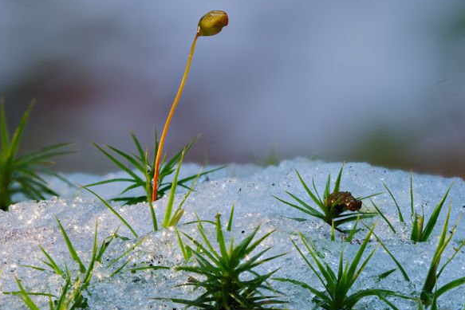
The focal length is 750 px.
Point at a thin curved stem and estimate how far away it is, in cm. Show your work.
Pixel: (170, 116)
Endpoints: (151, 199), (199, 30)
Size in the image = √((199 - 151)² + (199 - 30)²) = 176 px
Actual size ≈ 3.3 cm
Depth = focal length · actual size / size in the image = 750 · 3.3 / 176 = 14.1 cm
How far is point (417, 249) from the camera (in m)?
0.126
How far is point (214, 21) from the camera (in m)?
0.139
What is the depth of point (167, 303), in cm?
11.4
